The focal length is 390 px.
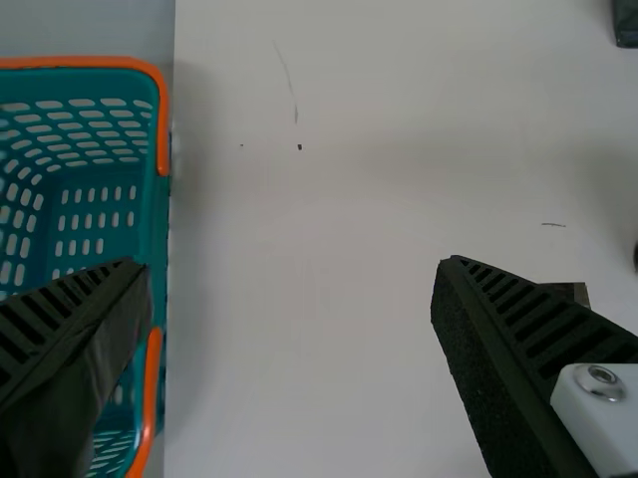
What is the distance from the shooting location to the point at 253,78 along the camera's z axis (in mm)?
411

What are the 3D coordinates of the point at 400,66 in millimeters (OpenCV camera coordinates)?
(88, -180, 418)

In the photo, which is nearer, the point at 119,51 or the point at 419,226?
the point at 419,226

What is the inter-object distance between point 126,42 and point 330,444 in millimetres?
550

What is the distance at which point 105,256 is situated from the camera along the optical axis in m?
0.504

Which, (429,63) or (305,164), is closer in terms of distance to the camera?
(305,164)

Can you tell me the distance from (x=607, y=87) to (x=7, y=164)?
68.5 cm

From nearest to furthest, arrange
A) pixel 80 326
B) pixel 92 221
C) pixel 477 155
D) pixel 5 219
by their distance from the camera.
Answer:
pixel 80 326 < pixel 477 155 < pixel 5 219 < pixel 92 221

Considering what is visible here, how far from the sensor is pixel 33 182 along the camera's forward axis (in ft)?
1.602

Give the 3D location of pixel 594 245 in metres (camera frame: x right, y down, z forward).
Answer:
(0.266, 0.012, 0.371)

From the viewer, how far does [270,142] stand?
392 mm

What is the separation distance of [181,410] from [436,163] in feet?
1.074

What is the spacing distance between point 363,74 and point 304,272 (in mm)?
222

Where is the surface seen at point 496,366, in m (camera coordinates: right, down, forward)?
(0.034, 0.026, 0.074)

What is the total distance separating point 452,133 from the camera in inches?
15.69

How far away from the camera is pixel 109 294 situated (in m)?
0.093

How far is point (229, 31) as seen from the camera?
16.75 inches

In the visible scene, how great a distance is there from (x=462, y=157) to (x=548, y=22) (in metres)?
0.205

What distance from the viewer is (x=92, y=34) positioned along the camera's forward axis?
505 millimetres

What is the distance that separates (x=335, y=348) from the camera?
1.125ft

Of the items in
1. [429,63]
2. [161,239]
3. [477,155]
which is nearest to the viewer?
[161,239]

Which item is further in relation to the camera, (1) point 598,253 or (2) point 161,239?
(1) point 598,253

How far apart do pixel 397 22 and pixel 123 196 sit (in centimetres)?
41.0
